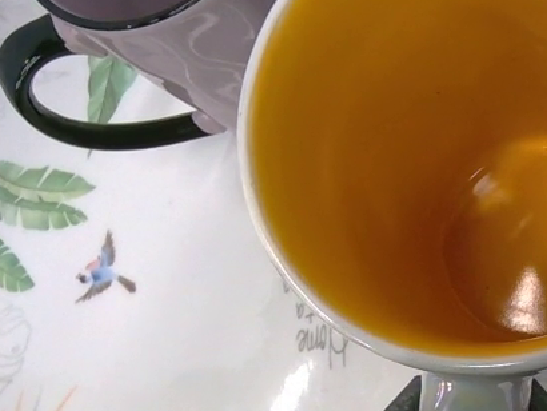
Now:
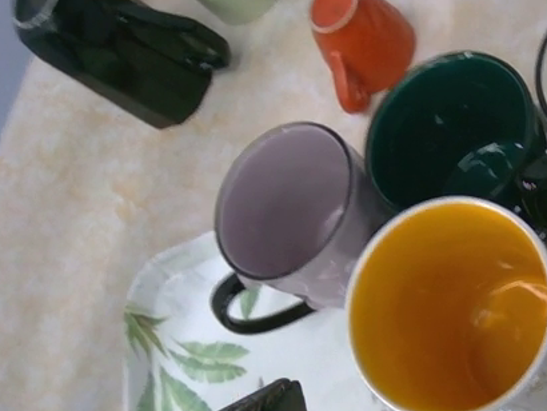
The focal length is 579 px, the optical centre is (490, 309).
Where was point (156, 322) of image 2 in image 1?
out of view
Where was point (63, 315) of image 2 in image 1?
out of view
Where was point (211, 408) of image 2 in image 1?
[25, 269]
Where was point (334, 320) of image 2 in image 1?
[236, 158]
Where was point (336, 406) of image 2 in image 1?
[225, 290]
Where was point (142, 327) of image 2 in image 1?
out of view
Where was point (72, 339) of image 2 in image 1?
out of view
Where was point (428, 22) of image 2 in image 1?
out of view
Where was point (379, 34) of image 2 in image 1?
out of view
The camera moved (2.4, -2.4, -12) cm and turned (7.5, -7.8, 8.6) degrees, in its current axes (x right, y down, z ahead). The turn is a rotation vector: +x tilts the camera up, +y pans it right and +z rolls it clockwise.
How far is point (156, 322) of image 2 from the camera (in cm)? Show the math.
Same point in image 1: out of view, so can't triangulate
Depth by eye ≈ 43.9 cm
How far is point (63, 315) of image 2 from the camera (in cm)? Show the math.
Same point in image 1: out of view, so can't triangulate
Depth by eye ≈ 48.6 cm
